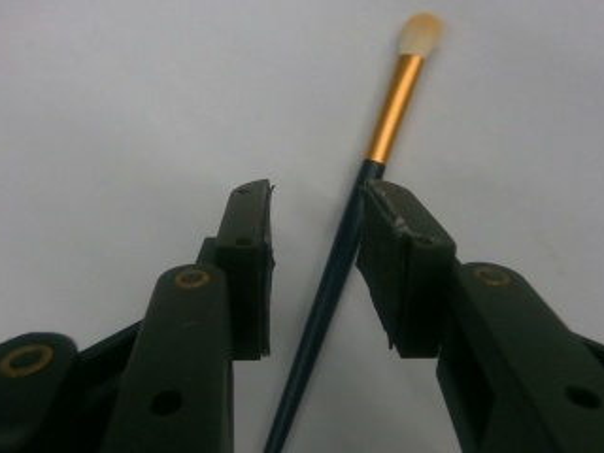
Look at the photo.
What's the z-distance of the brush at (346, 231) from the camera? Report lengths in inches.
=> 5.1 inches from the camera.
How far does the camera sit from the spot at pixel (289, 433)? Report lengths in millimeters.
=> That's 136 millimeters.
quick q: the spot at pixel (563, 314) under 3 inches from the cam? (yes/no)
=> no
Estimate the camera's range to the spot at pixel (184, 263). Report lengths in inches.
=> About 5.4 inches from the camera.
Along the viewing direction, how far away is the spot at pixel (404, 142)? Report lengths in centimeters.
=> Somewhere near 13.3 centimeters.
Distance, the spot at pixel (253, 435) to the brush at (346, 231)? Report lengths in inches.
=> It's about 3.0 inches.
